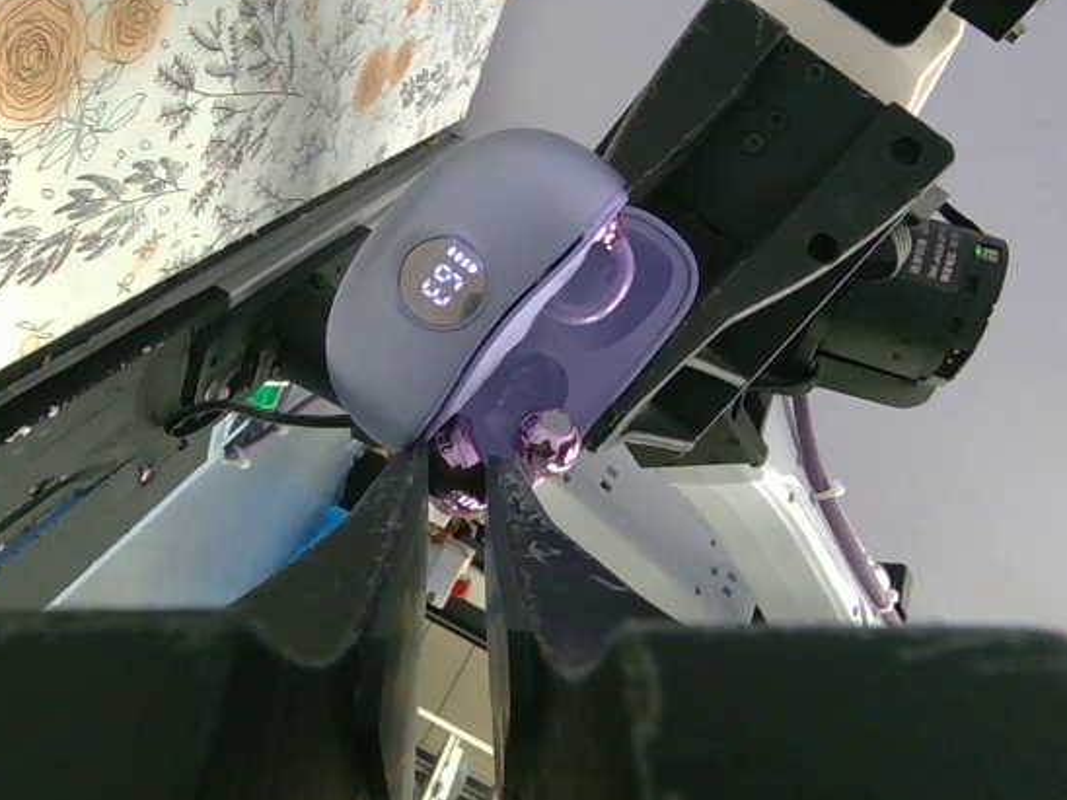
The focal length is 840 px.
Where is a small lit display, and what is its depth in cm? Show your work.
Location: (441, 279)
Edges: (441, 238), (441, 327)
Size in pixels = 327 - 238 = 89 px
True size ≈ 1.5 cm
Distance from the camera = focal length · true size / size in pixels = 840 · 1.5 / 89 = 14.2 cm
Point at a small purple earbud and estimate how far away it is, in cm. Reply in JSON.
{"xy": [460, 462], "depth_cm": 14.9}
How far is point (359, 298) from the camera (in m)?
0.144
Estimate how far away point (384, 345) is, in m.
0.144
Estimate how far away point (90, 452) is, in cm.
36.1
